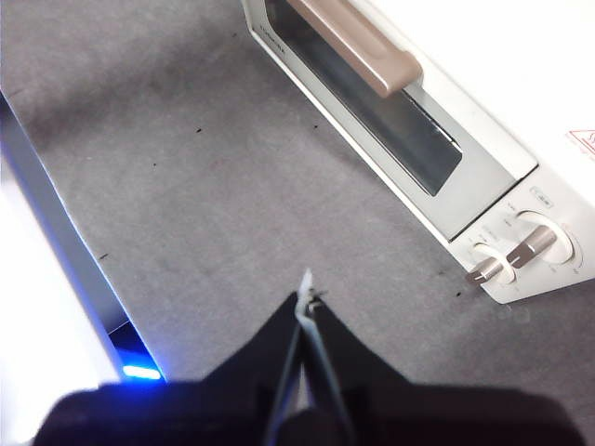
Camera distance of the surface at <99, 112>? 0.446m
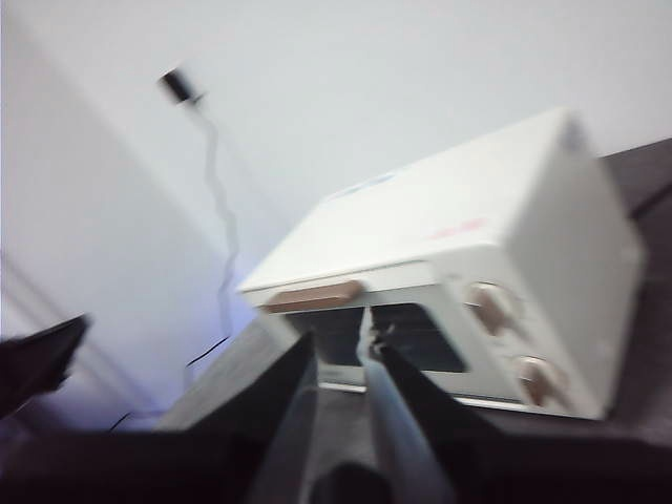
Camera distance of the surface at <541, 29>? 0.648m
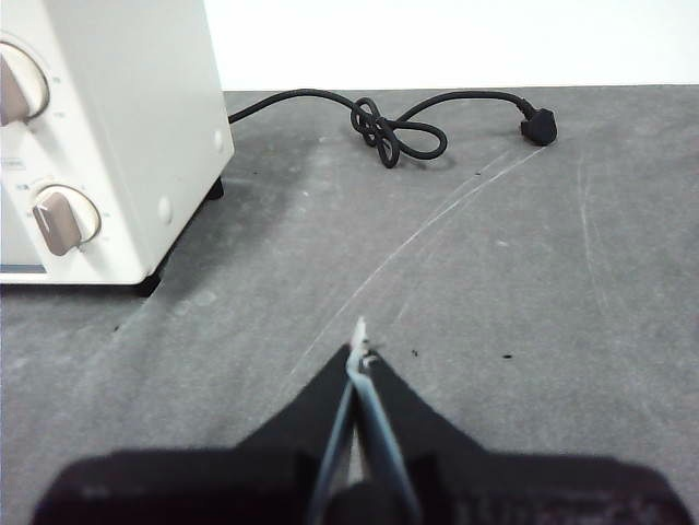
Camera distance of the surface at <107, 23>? 0.261m
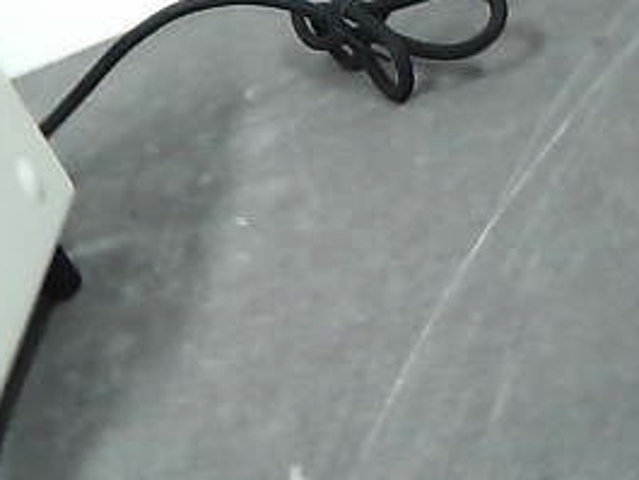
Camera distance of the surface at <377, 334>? 0.361m
